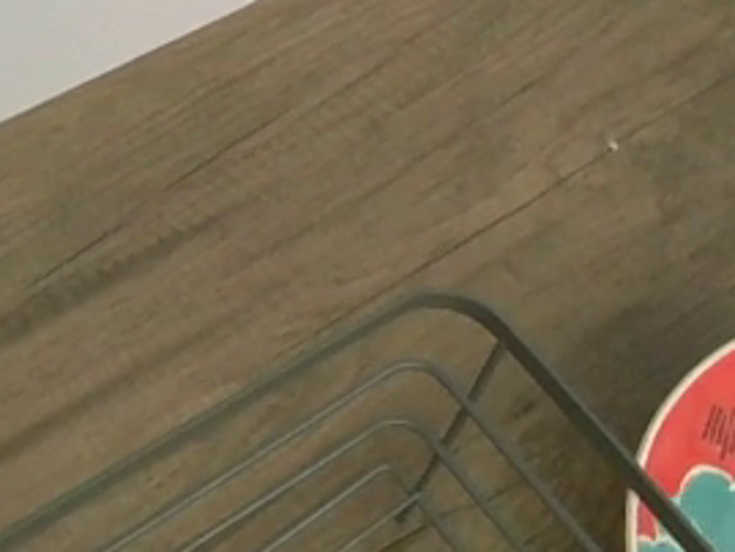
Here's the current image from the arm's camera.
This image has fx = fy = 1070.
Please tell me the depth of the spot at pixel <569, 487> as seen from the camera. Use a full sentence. As far as I can tell, the spot at pixel <569, 487> is 43.9 cm from the camera.
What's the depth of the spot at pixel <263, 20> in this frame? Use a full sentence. The distance from the camera to the spot at pixel <263, 20> is 54.1 cm.
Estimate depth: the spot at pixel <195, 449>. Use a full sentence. Along the camera's viewing axis, the spot at pixel <195, 449> is 41.8 cm out.
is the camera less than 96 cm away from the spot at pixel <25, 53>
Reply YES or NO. YES.
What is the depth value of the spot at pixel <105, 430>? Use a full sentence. From the viewpoint of this photo, the spot at pixel <105, 430> is 41.5 cm away.
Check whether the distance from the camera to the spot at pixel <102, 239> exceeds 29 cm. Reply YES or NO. YES.
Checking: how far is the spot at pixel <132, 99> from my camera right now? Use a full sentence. The spot at pixel <132, 99> appears at a camera distance of 50.2 cm.
